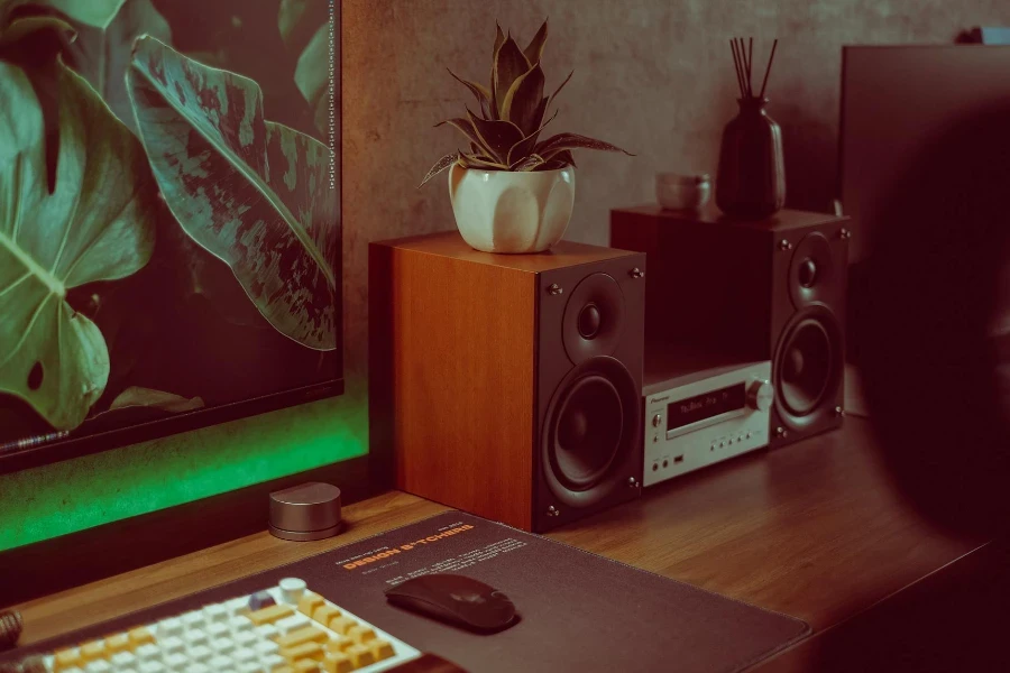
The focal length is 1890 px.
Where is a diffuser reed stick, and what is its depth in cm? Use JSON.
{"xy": [749, 65], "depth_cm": 217.5}
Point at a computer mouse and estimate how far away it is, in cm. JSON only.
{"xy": [456, 601], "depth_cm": 154.1}
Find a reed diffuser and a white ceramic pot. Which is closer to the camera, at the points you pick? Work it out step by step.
Reed diffuser: pixel (750, 147), depth ≈ 207.1 cm
White ceramic pot: pixel (512, 208), depth ≈ 177.0 cm
Depths: 177.0 < 207.1
Closer to the camera: white ceramic pot
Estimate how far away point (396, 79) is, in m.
1.915
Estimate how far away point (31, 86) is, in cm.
153.6
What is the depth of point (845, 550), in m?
1.730
